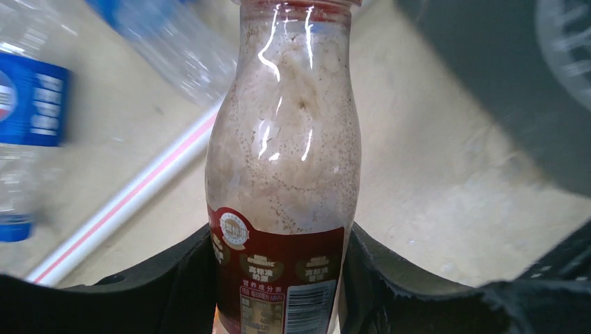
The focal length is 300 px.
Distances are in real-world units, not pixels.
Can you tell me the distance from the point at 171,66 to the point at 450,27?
0.910ft

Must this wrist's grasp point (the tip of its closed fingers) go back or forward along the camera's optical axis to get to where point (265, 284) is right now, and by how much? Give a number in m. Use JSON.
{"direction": "back", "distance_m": 0.050}

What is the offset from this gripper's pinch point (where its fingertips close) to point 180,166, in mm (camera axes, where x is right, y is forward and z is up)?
(-107, 142, 26)

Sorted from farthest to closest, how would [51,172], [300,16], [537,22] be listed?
[51,172]
[537,22]
[300,16]

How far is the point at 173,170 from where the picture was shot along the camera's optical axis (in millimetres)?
288

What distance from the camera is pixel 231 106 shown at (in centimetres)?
9.4

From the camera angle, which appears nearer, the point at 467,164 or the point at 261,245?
the point at 261,245

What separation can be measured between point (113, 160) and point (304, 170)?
296 millimetres

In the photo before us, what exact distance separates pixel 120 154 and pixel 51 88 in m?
0.081

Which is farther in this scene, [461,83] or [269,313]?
[461,83]

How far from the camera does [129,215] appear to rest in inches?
11.59

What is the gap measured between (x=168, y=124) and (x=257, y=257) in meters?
0.254

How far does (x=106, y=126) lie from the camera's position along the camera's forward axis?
1.010ft

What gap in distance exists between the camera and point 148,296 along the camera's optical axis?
0.064 m

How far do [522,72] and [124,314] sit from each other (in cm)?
36.2

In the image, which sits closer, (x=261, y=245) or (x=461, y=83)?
(x=261, y=245)

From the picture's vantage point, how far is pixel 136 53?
0.302 meters

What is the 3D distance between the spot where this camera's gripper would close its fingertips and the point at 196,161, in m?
0.189

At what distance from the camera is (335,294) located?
11.1 centimetres

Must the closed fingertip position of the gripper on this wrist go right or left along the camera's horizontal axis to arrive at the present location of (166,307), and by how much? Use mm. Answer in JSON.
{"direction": "left", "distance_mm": 25}

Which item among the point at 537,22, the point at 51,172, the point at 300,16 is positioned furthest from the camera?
the point at 51,172

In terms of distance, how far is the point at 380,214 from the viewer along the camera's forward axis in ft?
0.997

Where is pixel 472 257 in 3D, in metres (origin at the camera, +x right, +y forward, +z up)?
(0.176, 0.303, -0.091)

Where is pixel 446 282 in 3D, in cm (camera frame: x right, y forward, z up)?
(3.4, 6.9, -2.6)

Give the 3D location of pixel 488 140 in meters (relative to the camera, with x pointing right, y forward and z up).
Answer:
(0.187, 0.295, 0.027)

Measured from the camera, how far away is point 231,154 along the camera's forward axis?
9.0 cm

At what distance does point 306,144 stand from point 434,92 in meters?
0.253
